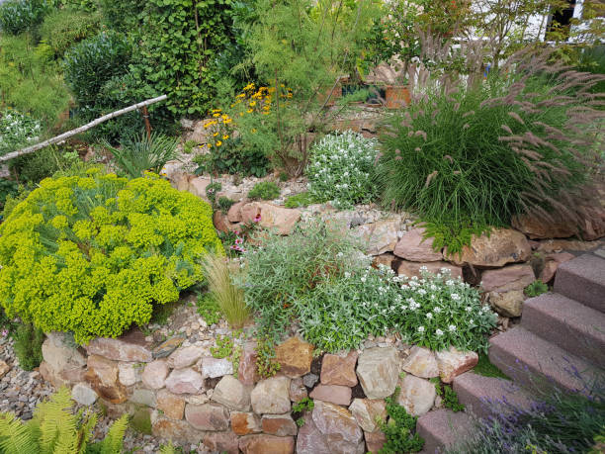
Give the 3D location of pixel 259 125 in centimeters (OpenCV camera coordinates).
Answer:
(-49, -117, 486)

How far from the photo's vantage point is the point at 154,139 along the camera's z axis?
6.21 metres

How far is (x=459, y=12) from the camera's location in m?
5.27

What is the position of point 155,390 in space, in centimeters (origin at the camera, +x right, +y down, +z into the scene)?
(-119, 133, 344)

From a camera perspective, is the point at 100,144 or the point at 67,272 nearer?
the point at 67,272

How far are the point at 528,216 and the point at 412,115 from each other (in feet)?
4.34

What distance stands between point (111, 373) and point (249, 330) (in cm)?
127

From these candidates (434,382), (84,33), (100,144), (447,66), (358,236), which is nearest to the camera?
(434,382)

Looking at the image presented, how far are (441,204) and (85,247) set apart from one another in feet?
10.4

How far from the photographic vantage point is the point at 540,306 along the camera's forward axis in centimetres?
301

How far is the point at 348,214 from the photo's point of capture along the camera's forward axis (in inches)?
160

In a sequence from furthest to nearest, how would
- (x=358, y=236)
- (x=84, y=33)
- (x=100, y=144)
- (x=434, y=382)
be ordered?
(x=84, y=33) > (x=100, y=144) > (x=358, y=236) > (x=434, y=382)

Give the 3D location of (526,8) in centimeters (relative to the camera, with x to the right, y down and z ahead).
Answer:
(266, -260, 504)

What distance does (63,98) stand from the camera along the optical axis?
23.2 ft

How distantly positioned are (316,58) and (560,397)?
12.5ft

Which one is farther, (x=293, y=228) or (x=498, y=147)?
(x=293, y=228)

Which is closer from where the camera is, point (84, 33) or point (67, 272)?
point (67, 272)

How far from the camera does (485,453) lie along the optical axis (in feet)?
7.30

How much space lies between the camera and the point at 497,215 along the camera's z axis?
11.5 ft

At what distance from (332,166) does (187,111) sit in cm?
353

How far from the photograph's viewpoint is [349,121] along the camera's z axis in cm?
534

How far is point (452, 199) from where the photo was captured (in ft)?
11.6

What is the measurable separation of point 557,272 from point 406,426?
1.60 m
